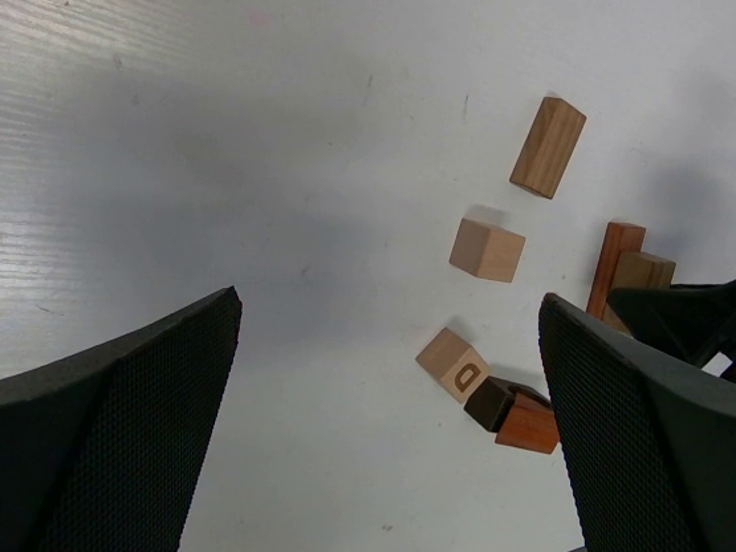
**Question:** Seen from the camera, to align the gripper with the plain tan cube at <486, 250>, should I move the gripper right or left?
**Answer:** right

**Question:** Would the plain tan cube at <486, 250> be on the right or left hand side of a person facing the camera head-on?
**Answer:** left

